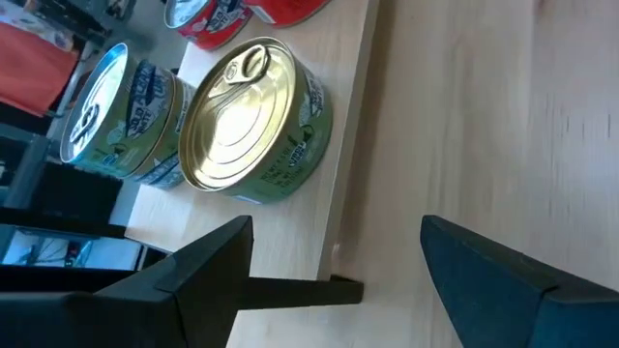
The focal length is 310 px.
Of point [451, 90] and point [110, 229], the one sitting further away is point [110, 229].
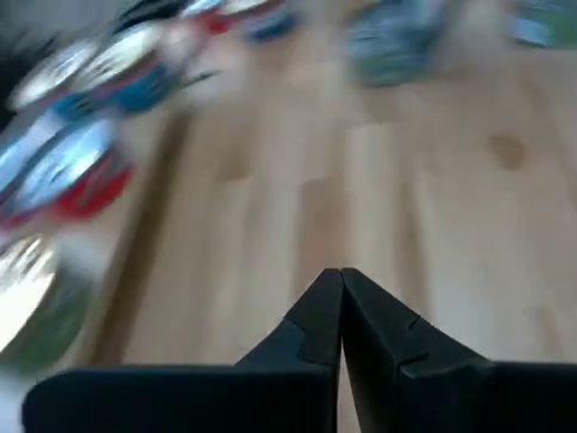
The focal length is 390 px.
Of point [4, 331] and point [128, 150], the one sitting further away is point [128, 150].
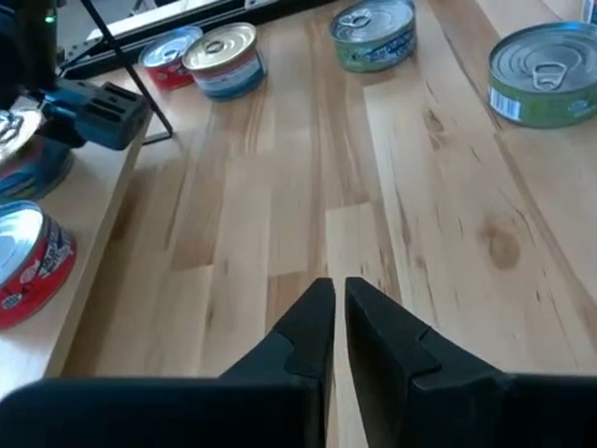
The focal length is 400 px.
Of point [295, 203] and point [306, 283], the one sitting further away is point [295, 203].
